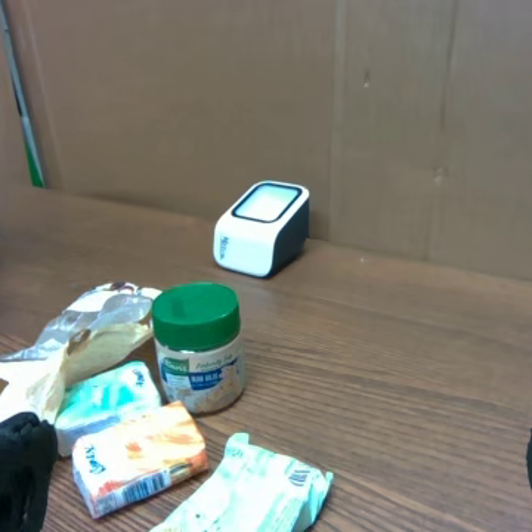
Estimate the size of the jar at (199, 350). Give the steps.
Actual size ≈ 9.8 cm
Endpoints: (192, 285), (207, 411)
Size in the image = √((207 − 192)² + (411 − 285)²) = 127 px
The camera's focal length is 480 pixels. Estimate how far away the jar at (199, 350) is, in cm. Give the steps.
Distance = focal length × actual size / size in the image = 480 × 9.8 / 127 = 37.0 cm
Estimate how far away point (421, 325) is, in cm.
49.1
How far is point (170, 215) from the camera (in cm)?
82.3
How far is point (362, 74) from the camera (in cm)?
59.6
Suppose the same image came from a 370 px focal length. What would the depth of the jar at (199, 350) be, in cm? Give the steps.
Distance = focal length × actual size / size in the image = 370 × 9.8 / 127 = 28.6 cm
